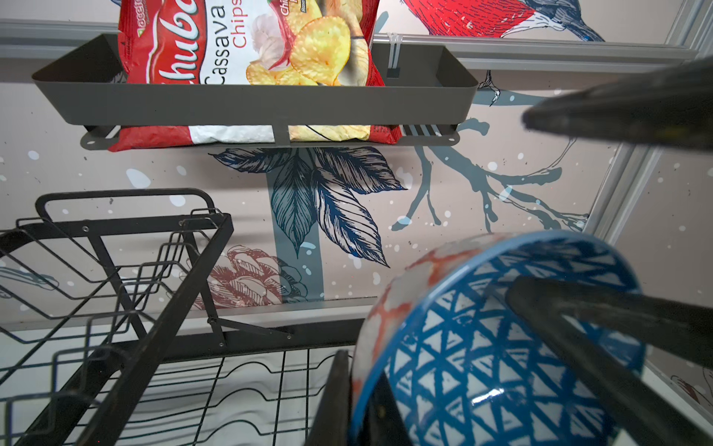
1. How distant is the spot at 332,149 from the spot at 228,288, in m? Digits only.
0.334
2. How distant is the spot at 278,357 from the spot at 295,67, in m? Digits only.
0.364
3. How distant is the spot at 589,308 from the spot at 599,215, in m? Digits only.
0.596
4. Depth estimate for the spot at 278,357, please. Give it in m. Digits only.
0.375
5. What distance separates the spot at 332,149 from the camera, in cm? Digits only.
42.4
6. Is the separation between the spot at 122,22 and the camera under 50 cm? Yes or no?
yes
